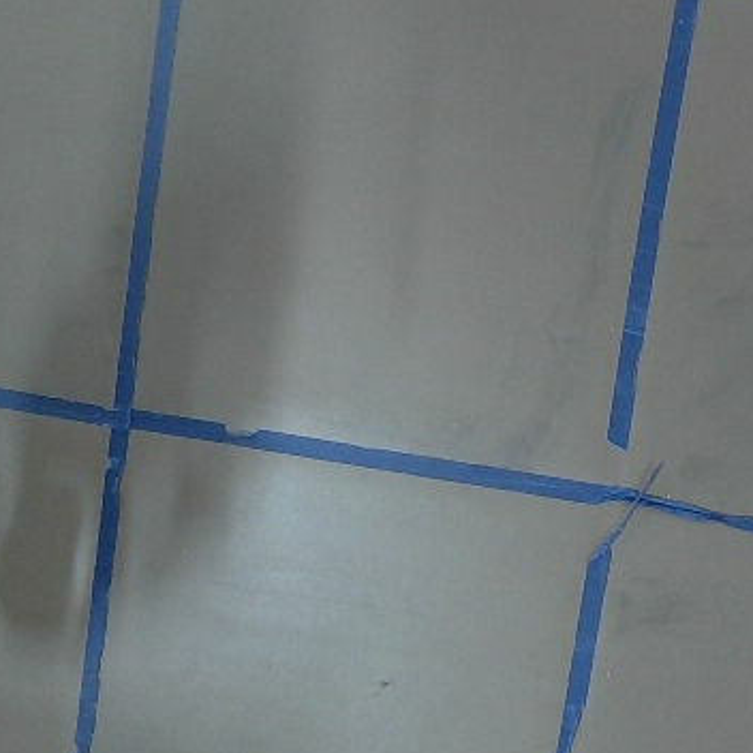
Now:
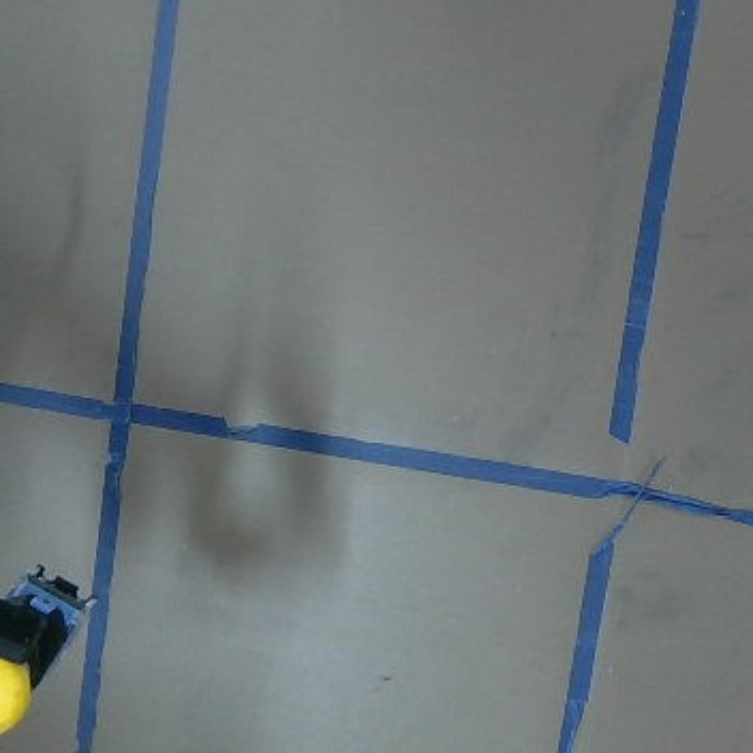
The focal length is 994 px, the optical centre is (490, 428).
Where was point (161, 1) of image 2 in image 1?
[162, 8]
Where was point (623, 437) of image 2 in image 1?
[622, 443]
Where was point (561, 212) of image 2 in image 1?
[560, 219]
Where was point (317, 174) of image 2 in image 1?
[317, 181]
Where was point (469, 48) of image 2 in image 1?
[468, 56]
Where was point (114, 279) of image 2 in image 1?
[114, 285]
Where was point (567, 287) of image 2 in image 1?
[566, 294]
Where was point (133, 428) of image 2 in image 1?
[133, 434]
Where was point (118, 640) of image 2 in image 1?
[118, 645]
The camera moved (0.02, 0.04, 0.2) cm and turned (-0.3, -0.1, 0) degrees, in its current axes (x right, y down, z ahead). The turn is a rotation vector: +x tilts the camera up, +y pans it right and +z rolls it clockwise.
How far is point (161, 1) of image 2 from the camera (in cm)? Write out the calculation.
Same point in image 1: (162, 8)
Lens distortion: small
Without the rotation = (162, 8) rotated by (0.3, 0.1, 0) degrees = (163, 2)
Parallax in x = 163 - 161 = 2 px, too small to triangulate
Depth ≈ 47.2 cm
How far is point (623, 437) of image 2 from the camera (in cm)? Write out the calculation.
Same point in image 1: (622, 443)
Lens distortion: small
Without the rotation = (622, 443) rotated by (0.3, 0.1, 0) degrees = (624, 438)
Parallax in x = 624 - 623 = 1 px, too small to triangulate
Depth ≈ 45.5 cm
